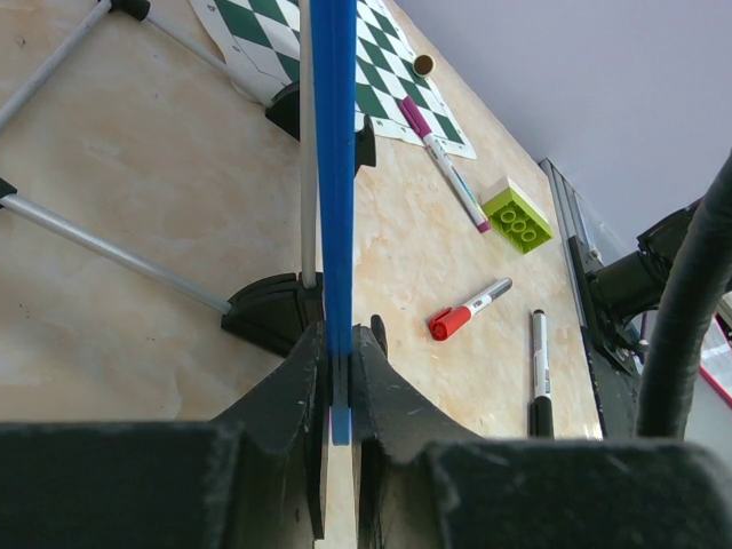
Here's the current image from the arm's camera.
### Give me the depth of the surface at (517, 95). Measure in inches. Return JSON.
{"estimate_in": 29.5}

### How far apart, point to point, are the surface at (332, 247) and the surface at (400, 36), in inches? Return JSON.
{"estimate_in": 22.0}

### Depth of the surface at (727, 180) from the viewer, in inches? Return JSON.
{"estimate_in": 2.9}

### the depth at the surface at (408, 142), in inches? Return JSON.
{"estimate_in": 16.7}

### How far is the surface at (565, 165) located from the surface at (685, 387), in inches? Return JSON.
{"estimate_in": 31.0}

